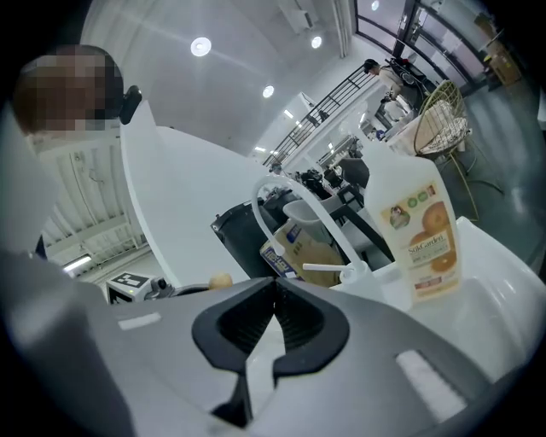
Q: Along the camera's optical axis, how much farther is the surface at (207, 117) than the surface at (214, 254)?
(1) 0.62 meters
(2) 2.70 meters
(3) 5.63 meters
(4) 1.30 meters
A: 2
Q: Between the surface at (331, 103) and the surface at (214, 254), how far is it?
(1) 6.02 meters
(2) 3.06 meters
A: 1
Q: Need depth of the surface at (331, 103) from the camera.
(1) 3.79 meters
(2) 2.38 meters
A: 1
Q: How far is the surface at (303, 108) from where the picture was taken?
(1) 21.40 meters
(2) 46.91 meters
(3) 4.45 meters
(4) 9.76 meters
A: 3
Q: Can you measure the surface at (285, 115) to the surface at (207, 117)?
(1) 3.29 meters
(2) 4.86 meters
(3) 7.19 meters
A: 1
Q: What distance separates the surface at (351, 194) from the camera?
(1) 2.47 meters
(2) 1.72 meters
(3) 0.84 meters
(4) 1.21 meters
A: 3
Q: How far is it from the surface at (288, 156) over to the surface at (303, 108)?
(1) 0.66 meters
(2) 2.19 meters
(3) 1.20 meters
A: 2
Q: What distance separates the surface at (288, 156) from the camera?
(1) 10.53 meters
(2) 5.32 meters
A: 2
